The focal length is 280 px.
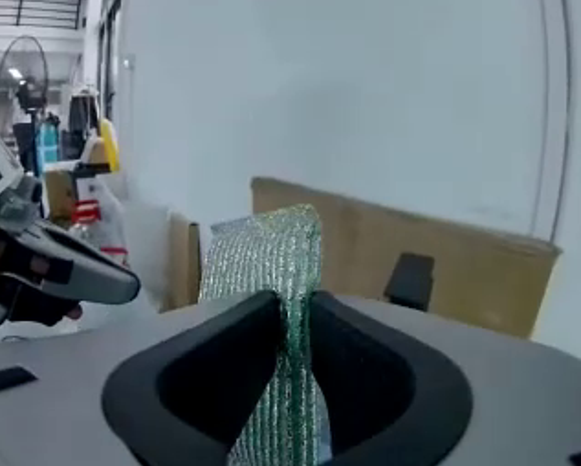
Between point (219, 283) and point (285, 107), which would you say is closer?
point (219, 283)

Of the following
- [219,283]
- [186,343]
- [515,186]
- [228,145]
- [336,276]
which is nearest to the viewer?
[186,343]

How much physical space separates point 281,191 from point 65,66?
5.595 metres

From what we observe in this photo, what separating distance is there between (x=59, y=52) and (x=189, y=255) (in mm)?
5325

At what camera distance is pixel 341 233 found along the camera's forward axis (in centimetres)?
49.3

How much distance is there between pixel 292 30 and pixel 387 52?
23.3 centimetres

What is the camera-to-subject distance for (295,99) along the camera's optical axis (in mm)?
515

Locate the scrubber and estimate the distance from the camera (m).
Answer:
[268, 263], 0.122 m

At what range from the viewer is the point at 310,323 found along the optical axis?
0.115 meters

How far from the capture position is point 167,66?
934mm

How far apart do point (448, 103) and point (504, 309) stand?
29.2cm

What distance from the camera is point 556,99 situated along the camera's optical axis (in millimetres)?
225

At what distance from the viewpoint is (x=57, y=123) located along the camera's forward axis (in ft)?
10.697

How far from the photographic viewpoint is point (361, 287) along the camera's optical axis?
48.8 cm

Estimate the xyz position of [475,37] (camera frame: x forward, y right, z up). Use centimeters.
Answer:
(26.3, 25.3, 24.5)

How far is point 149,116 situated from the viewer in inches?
46.42

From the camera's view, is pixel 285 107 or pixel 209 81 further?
pixel 209 81

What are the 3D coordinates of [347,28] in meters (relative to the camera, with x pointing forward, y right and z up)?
(0.387, 0.099, 0.349)
